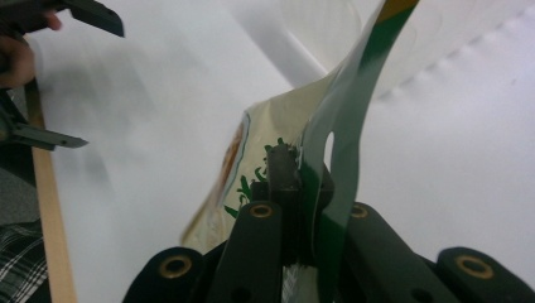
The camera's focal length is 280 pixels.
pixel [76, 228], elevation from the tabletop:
0.0 cm
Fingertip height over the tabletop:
9.6 cm
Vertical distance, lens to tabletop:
20.2 cm
